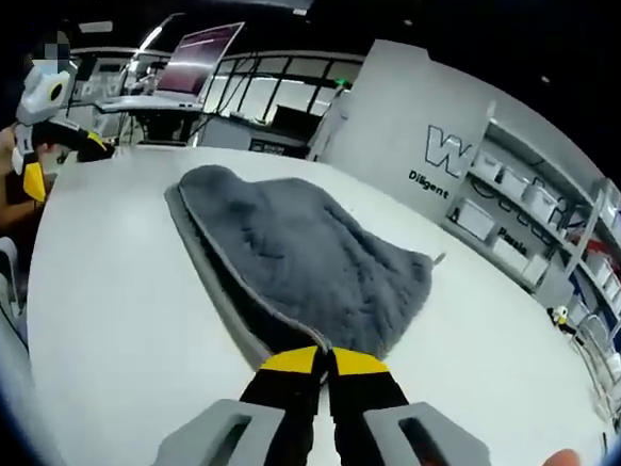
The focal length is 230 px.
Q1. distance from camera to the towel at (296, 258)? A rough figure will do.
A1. approximately 23 cm

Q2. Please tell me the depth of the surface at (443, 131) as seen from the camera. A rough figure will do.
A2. approximately 213 cm

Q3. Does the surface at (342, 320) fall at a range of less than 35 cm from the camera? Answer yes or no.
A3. yes

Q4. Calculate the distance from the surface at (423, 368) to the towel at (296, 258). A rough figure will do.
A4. approximately 17 cm

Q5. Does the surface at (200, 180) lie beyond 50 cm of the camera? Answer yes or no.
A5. no

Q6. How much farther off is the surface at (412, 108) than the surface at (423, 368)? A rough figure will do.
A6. approximately 207 cm

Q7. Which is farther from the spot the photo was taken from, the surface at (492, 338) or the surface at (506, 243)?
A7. the surface at (506, 243)

